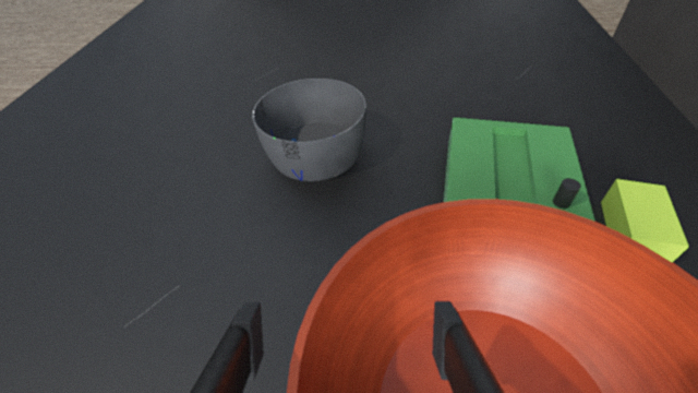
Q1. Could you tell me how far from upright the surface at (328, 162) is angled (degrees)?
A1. around 8°

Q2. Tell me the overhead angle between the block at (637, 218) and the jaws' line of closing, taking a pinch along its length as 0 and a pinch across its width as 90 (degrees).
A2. around 73°

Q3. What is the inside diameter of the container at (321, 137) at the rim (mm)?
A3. around 96 mm

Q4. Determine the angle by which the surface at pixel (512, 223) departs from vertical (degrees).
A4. around 9°

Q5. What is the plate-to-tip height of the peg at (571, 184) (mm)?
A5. around 18 mm

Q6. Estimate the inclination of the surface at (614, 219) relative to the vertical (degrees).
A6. around 0°

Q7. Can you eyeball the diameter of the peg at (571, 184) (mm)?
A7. around 12 mm

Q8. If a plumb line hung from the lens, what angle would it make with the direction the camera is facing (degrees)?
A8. around 43°

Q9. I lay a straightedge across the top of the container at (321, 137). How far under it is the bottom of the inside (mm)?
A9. around 46 mm

